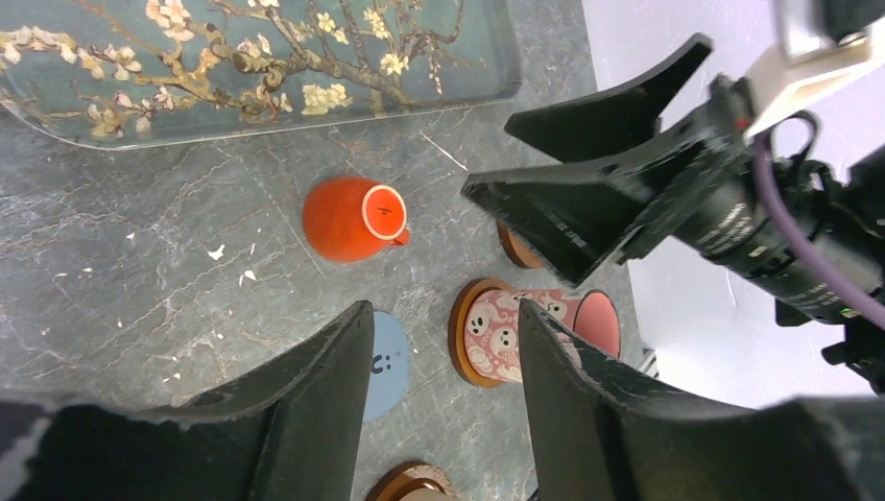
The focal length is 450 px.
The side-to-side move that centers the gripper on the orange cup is 0.060 m left.
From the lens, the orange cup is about 0.300 m away.
